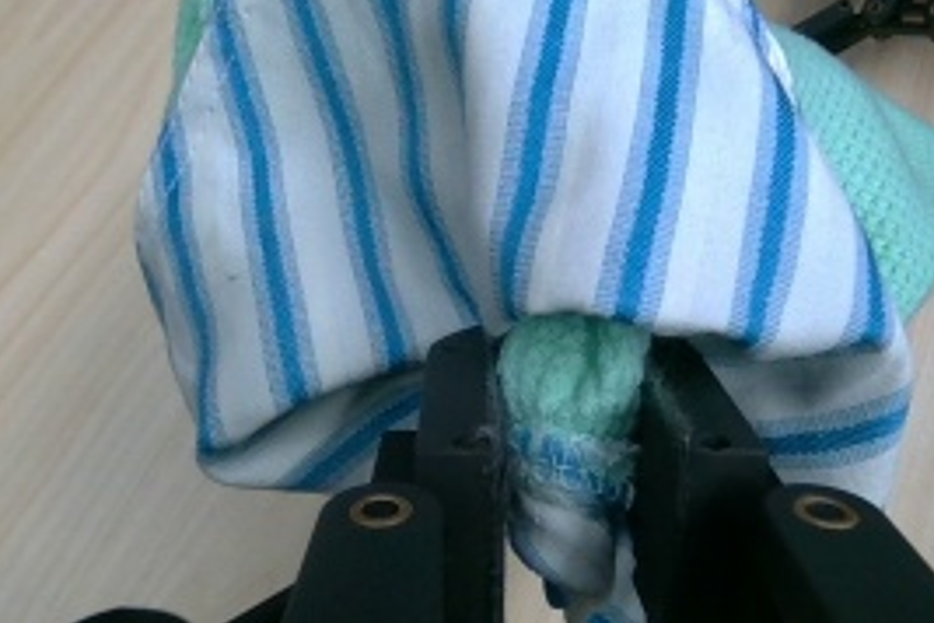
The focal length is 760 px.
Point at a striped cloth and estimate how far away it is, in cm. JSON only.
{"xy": [501, 148], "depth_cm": 8.3}
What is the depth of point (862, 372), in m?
0.09
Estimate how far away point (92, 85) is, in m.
0.30
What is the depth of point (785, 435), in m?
0.10
